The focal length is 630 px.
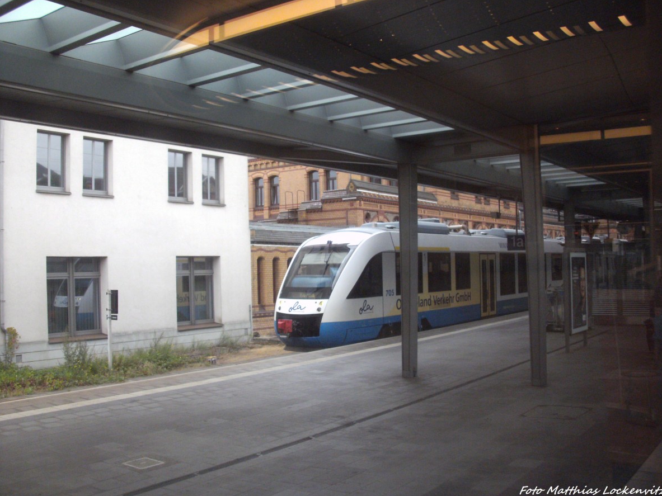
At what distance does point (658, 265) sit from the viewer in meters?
3.55

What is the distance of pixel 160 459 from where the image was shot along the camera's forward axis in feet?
19.2

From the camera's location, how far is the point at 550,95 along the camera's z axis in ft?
21.9

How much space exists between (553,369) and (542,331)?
0.60 metres

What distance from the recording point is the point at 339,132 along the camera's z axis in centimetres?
875

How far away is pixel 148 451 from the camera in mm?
6130

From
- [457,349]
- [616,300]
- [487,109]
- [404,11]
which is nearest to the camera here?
[404,11]

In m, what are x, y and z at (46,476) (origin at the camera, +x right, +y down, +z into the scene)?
(-2.46, 1.97, 5.40)

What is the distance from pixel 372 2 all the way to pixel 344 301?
32.4ft

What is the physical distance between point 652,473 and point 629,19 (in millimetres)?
3036

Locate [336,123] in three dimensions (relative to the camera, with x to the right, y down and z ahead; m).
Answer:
(0.07, -1.72, 8.67)

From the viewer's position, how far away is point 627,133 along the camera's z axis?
19.3ft

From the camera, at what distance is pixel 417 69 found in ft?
18.7

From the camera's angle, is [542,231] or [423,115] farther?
[542,231]

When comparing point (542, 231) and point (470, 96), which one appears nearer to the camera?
point (470, 96)

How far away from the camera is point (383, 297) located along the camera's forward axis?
47.5 ft

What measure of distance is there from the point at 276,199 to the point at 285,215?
66 cm

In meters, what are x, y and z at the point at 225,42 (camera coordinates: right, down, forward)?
(-0.77, -1.51, 4.59)

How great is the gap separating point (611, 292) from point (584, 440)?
144 cm

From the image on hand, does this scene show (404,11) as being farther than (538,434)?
No

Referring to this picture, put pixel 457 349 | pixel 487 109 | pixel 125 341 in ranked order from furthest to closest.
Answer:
pixel 125 341
pixel 457 349
pixel 487 109

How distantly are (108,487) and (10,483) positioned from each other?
0.87 m

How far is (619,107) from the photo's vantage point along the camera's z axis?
20.4 feet
